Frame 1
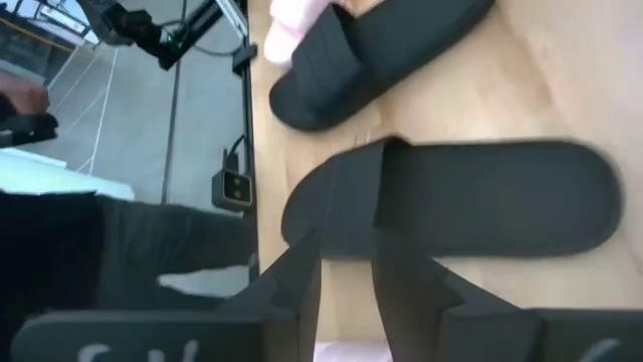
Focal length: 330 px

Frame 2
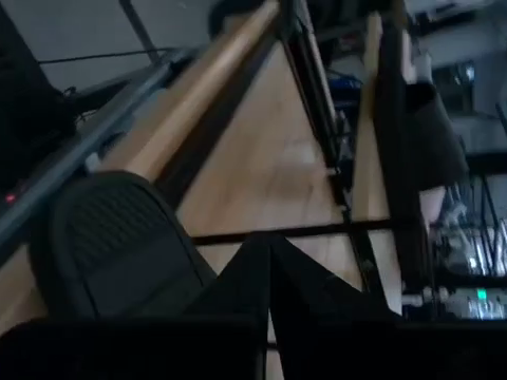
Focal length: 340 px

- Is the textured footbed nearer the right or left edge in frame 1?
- Right
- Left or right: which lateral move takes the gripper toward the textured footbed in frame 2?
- Left
